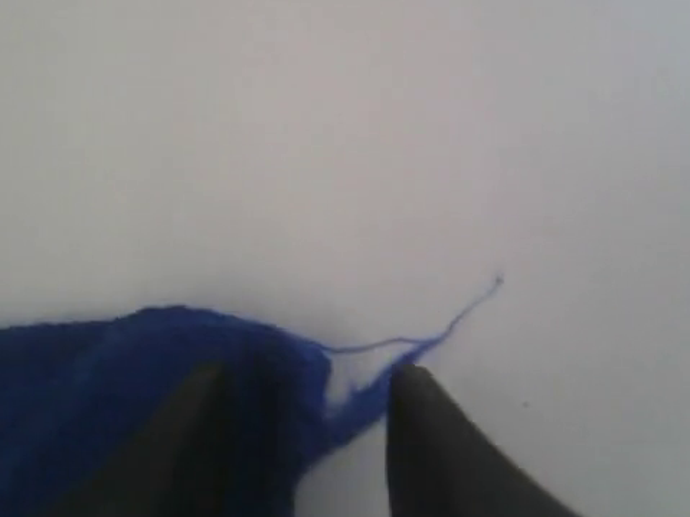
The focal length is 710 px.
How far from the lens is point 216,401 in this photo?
0.102 meters

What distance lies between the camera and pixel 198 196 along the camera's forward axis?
158 mm

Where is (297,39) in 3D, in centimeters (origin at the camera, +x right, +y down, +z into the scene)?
(-1.2, -5.3, 17.1)

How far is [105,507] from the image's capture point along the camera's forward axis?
74 mm

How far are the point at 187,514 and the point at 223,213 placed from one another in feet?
0.275

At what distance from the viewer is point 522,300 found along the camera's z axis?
0.160 metres

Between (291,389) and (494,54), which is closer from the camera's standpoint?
(291,389)

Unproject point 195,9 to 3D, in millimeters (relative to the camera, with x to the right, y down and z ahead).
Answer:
(-37, -61, 170)

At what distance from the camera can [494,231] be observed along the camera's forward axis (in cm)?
16.3

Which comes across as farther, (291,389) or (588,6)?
(588,6)

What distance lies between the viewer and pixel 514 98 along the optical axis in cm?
17.2

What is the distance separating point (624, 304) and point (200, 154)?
10.1 cm

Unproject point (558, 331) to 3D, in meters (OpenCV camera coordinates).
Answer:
(0.046, 0.016, 0.159)

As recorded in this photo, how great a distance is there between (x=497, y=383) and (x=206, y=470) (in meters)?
0.078

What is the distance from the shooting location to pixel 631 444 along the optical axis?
0.508 feet

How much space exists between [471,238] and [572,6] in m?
0.067

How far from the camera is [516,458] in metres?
0.152

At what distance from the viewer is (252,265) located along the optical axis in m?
0.156

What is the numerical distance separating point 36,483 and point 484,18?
14.4 centimetres

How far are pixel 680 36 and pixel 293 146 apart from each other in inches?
3.96
